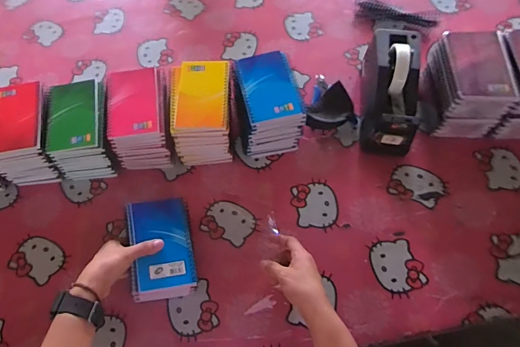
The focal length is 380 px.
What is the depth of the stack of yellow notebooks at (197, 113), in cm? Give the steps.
Edge pixels: (199, 61), (201, 165)
True span ≈ 18.0 cm
Span in the image = √((201 - 199)² + (165 - 61)²) = 104 px
Depth = focal length × true span / span in the image = 380 × 18.0 / 104 = 65.8 cm
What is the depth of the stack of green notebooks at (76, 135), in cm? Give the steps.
Edge pixels: (81, 81), (80, 179)
True span ≈ 17.0 cm
Span in the image = √((81 - 80)² + (179 - 81)²) = 98 px
Depth = focal length × true span / span in the image = 380 × 17.0 / 98 = 65.9 cm
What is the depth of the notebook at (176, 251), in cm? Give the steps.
Edge pixels: (154, 201), (166, 299)
True span ≈ 14.7 cm
Span in the image = √((166 - 154)² + (299 - 201)²) = 99 px
Depth = focal length × true span / span in the image = 380 × 14.7 / 99 = 56.4 cm
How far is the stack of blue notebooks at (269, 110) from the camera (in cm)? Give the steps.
Edge pixels: (270, 51), (269, 155)
True span ≈ 18.0 cm
Span in the image = √((270 - 269)² + (155 - 51)²) = 104 px
Depth = focal length × true span / span in the image = 380 × 18.0 / 104 = 65.8 cm
